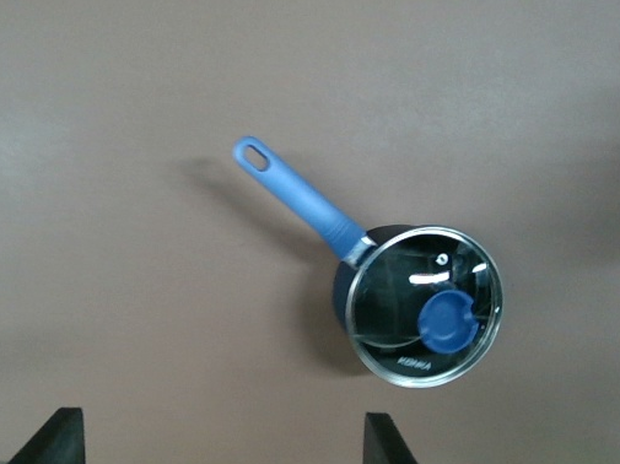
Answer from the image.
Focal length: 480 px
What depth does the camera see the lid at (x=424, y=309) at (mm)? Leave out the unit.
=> 460
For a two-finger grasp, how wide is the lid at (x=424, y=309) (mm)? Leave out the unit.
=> 168
